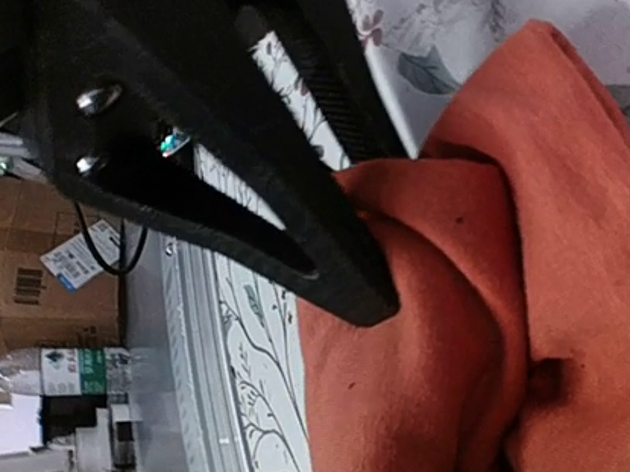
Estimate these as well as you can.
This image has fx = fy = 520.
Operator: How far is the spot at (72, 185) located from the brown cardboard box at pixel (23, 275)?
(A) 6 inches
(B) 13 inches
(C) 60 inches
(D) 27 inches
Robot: D
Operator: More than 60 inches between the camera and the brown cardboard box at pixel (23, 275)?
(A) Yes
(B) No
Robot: B
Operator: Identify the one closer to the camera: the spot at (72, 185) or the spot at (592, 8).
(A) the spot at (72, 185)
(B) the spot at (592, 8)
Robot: B
